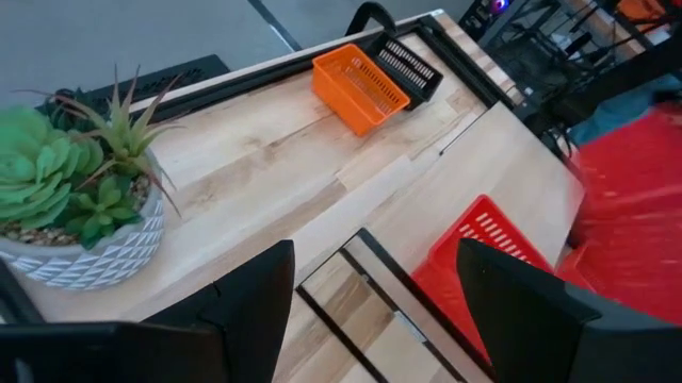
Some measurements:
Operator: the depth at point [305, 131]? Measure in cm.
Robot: The depth is 55.5 cm.
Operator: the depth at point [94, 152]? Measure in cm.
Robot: The depth is 26.2 cm.
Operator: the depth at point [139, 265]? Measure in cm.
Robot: The depth is 34.6 cm.
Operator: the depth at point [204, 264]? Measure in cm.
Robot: The depth is 40.3 cm.
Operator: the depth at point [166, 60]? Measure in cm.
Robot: The depth is 153.1 cm.
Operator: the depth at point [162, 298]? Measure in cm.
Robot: The depth is 37.0 cm.
